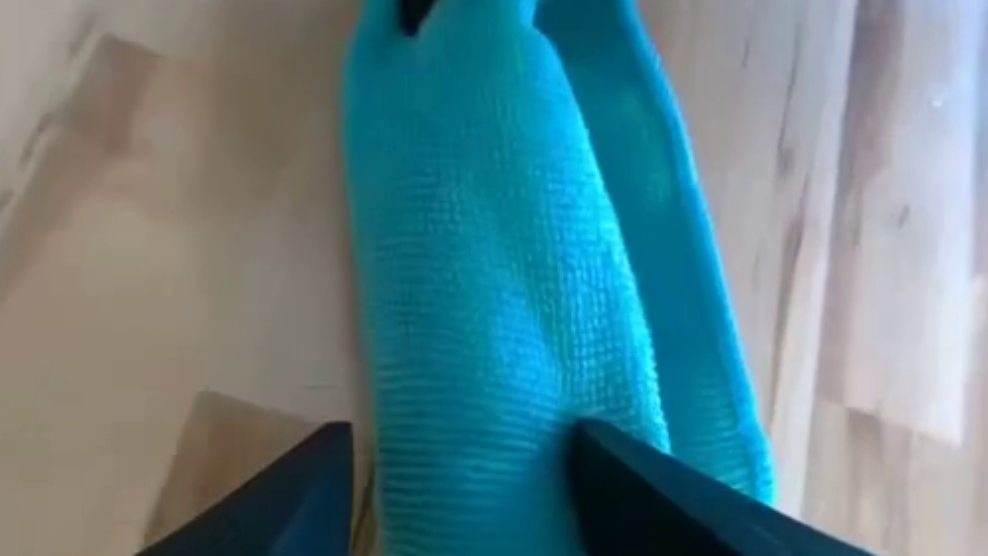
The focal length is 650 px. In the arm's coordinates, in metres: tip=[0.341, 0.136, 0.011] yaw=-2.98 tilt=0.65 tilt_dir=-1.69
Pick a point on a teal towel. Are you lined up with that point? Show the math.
Teal towel: pixel (546, 308)
Where the gripper would land if lowered vertically: (463, 447)
Offset right in the picture ≈ 0.013 m
Offset up in the picture ≈ 0.022 m
Picture right, in the arm's axes = (cos(yaw), sin(yaw)) = (cos(-2.98), sin(-2.98)) = (-0.987, -0.161)
Picture up, in the arm's axes = (-sin(yaw), cos(yaw)) = (0.161, -0.987)
Move = offset right * picture right + offset up * picture up = 0.013 * (-0.987, -0.161) + 0.022 * (0.161, -0.987) = (-0.009, -0.024) m
Goal = tip + move = (0.341, 0.136) + (-0.009, -0.024) = (0.332, 0.112) m
Length of the move = sqrt((-0.009)^2 + (-0.024)^2) = 0.026 m
Lined up (within 0.02 m)? 0.026 >= 0.02, so no
